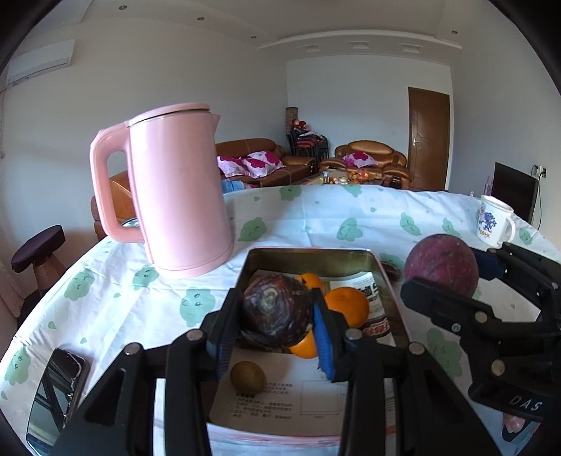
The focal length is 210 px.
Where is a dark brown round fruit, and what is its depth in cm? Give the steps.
Pixel: (275, 314)
Edge pixels: (240, 310), (311, 310)
Span in pixels = 311 - 240 = 71 px
True span ≈ 3.5 cm
Distance = focal length × true span / span in pixels = 210 × 3.5 / 71 = 10.4 cm
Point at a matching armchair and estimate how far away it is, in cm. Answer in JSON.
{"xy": [392, 162], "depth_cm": 314.0}
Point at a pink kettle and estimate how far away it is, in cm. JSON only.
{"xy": [168, 146], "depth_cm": 21.2}
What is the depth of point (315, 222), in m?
0.39
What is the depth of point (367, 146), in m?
3.36
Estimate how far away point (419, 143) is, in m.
3.14
